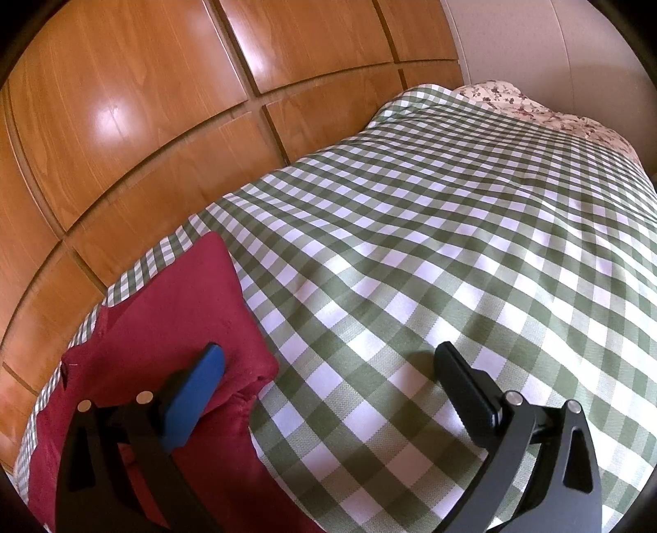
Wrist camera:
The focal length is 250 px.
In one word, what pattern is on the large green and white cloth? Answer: Checkered
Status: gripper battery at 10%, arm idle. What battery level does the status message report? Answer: 10%
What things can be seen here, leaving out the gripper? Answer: Red fabric, checkered cloth, floral cloth, wooden panels
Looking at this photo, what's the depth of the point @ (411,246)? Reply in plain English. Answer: The depth at the point @ (411,246) is 6.7 in.
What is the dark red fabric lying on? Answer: A checkered cloth
